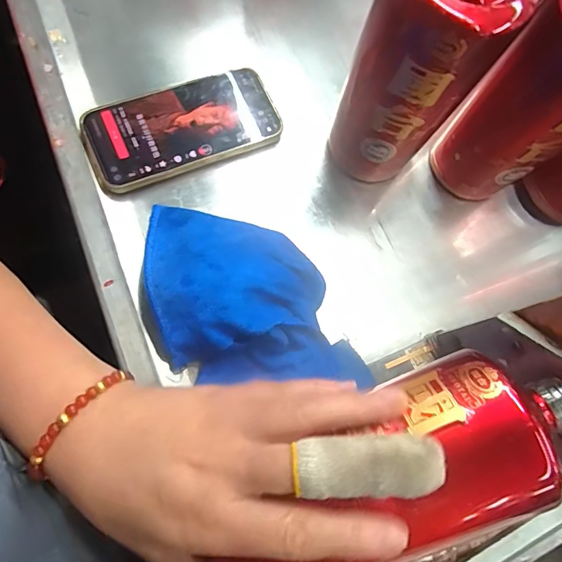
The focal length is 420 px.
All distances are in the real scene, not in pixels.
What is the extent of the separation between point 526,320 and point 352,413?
12.4 centimetres

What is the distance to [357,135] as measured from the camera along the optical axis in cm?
31.8

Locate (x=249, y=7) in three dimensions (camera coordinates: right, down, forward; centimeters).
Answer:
(-3.2, -27.2, 41.6)

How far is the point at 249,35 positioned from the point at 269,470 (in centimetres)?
38.9

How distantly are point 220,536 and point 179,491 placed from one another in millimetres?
26

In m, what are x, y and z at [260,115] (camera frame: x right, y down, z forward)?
(-0.018, -0.144, 0.364)

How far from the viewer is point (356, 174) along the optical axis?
358 millimetres

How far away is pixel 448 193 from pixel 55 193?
2.215ft

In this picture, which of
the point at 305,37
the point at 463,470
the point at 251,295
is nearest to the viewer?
the point at 463,470

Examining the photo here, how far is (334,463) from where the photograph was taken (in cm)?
17.5

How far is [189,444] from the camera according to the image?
0.199m

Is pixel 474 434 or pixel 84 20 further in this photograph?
pixel 84 20

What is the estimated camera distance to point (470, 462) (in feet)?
0.672

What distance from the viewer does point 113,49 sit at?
383mm

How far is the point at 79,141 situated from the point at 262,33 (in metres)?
0.205

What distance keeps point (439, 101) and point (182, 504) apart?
0.891 ft

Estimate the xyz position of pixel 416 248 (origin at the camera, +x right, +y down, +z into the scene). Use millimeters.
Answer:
(175, -42, 543)

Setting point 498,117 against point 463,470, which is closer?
point 463,470

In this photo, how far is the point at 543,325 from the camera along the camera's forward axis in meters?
0.236

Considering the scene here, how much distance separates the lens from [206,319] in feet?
0.914

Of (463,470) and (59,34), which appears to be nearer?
(463,470)

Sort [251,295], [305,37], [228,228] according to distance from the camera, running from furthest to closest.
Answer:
[305,37] > [228,228] > [251,295]

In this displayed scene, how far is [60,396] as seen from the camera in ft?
0.698
